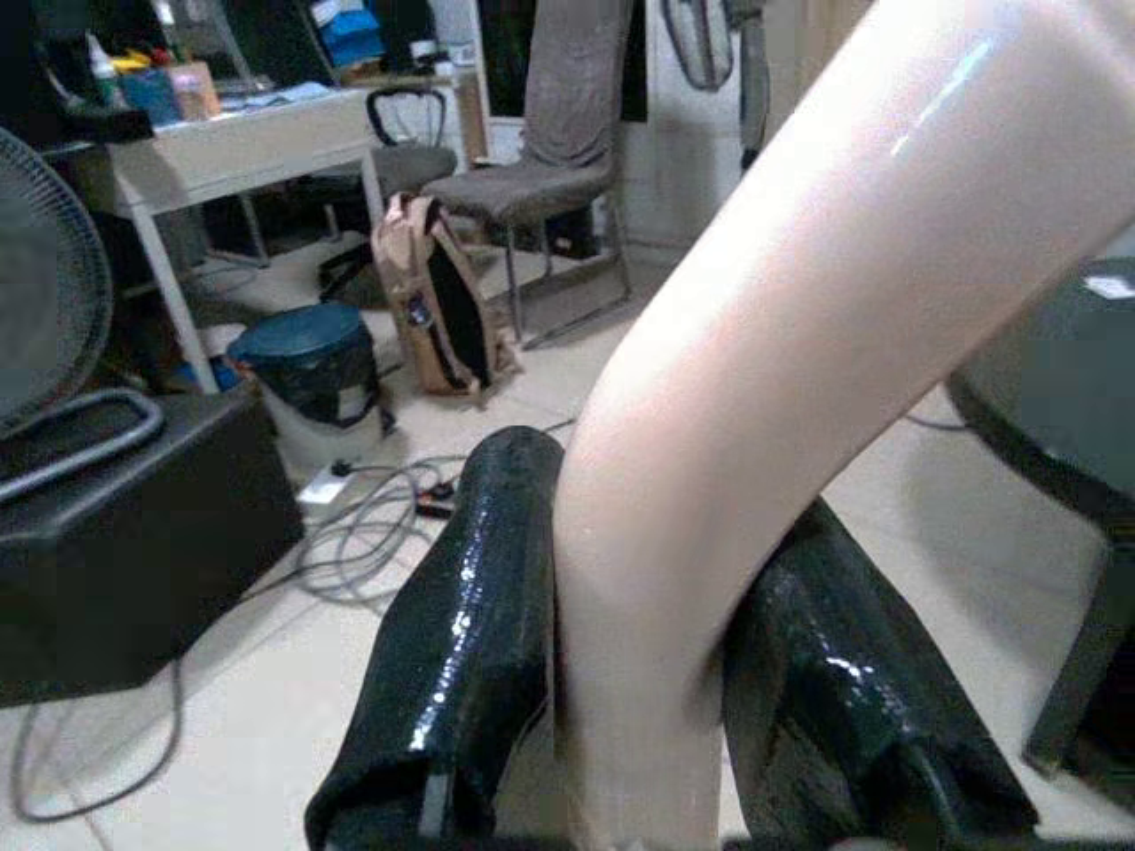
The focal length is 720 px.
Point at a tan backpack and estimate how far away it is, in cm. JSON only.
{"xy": [451, 367], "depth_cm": 155.9}
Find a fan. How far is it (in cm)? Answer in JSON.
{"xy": [57, 296], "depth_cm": 94.9}
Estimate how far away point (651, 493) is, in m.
0.063
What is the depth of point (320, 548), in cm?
123.3
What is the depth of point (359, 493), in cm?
134.6
